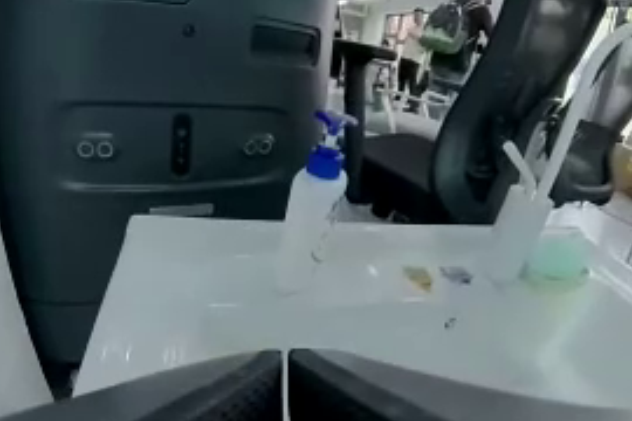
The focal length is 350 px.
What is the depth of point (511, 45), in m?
0.548
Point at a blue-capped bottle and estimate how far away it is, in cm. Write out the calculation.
Location: (319, 183)
Endpoints: (282, 291), (342, 116)
Span in pixels = sqrt((342 - 282)^2 + (291 - 116)^2) = 185 px
Actual span: about 17.0 cm
Depth = focal length * actual span / span in pixels = 350 * 17.0 / 185 = 32.2 cm
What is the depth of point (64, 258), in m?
0.458
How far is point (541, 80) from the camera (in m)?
0.656
